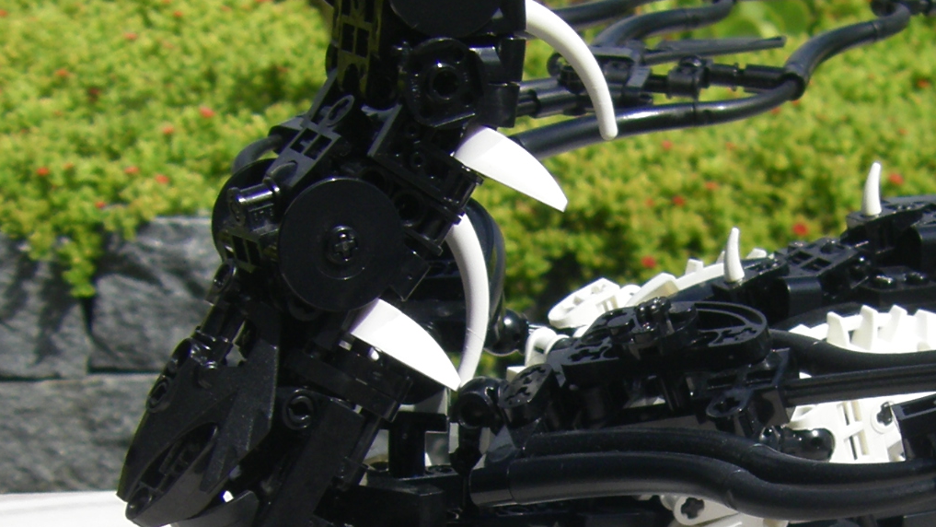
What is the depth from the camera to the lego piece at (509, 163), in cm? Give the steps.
Opposite edges: (455, 150), (568, 203)
True span parallel to the image plane ≈ 2.4 cm
Span in pixels = √((568 - 455)² + (203 - 150)²) = 125 px
Focal length ≈ 2620 px
Distance = focal length × true span / span in pixels = 2620 × 2.4 / 125 = 50.3 cm
